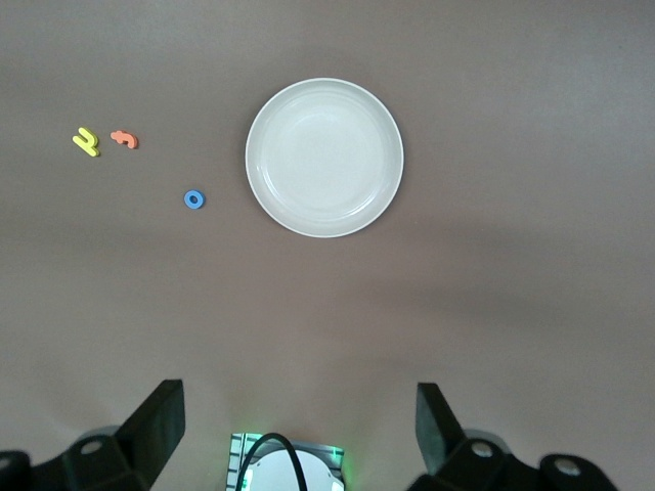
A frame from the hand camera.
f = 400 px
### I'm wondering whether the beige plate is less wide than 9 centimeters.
Nope.

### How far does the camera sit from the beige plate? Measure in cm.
The camera depth at the beige plate is 51.6 centimeters.

